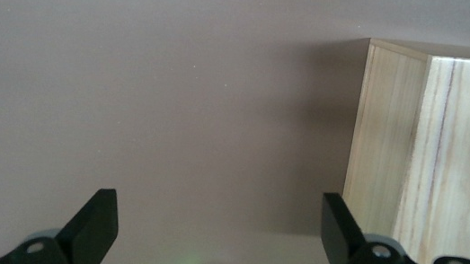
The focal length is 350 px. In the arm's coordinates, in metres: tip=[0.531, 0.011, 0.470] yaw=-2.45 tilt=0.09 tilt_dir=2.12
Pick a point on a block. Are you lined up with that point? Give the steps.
Block: at (435, 182)
Spot straight below the gripper: (239, 68)
Error right in the picture ≈ 0.258 m
Error up in the picture ≈ -0.126 m
Picture right, in the arm's axes = (cos(yaw), sin(yaw)) = (cos(-2.45), sin(-2.45)) = (-0.770, -0.638)
Picture up, in the arm's axes = (-sin(yaw), cos(yaw)) = (0.638, -0.770)
Move = error right × picture right + error up × picture up = 0.258 × (-0.770, -0.638) + (-0.126) × (0.638, -0.770) = (-0.279, -0.068) m
Target = tip + move = (0.531, 0.011) + (-0.279, -0.068) = (0.252, -0.057) m
Distance to move = √((-0.279)² + (-0.068)²) = 0.287 m
Lined up (within 0.02 m)? 0.287 ≥ 0.02, so no
